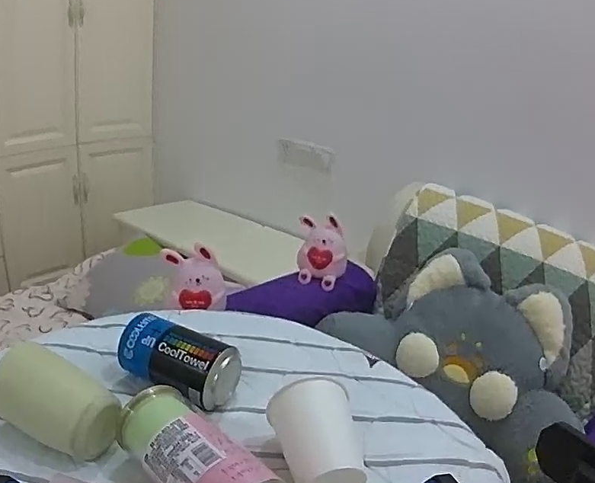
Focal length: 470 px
How far off is the surface at (x=517, y=107) from whoever took this picture? No need to be exact. Tell me briefly.
About 1.1 m from the camera.

i need the depth for the surface at (x=121, y=262)
No need to be exact. Tell me briefly.
It's roughly 1.4 m from the lens.

please estimate depth for the surface at (x=240, y=216)
No need to be exact. Tell me briefly.
Roughly 1.8 m.

depth from camera for the surface at (x=382, y=288)
No need to be exact. Tell me briefly.
Maybe 1.1 m.

Give the 3D distance separating the surface at (x=240, y=216) and the surface at (x=244, y=32). No need to be exact. Tell me briefly.
roughly 0.7 m

